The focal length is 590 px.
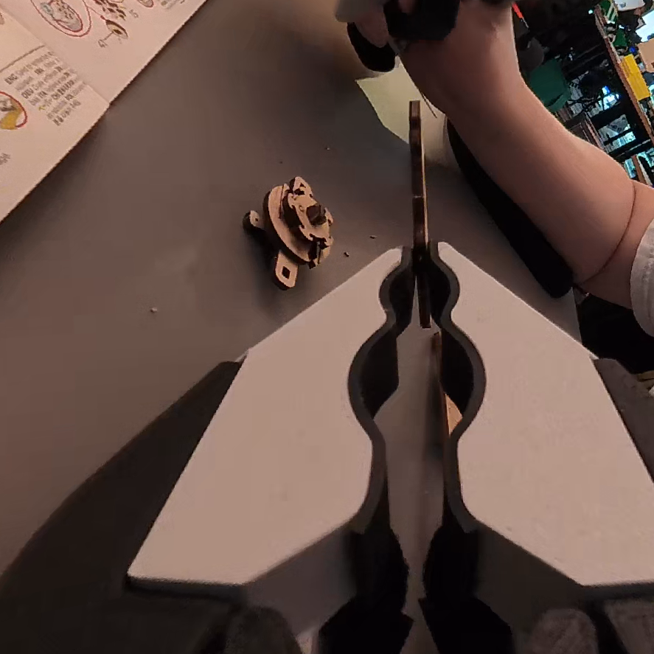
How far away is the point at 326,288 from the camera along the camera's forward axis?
0.778ft

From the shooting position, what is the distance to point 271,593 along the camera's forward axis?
0.07 meters

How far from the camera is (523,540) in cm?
6.6

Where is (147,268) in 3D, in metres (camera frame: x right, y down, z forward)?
(-0.047, -0.017, 0.176)

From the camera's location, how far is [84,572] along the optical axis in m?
0.07

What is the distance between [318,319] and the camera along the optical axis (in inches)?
4.25

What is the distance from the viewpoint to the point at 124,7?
209 mm

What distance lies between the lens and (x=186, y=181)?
0.662 feet

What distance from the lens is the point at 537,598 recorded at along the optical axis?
0.06 metres

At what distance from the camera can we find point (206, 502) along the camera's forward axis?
7.8cm
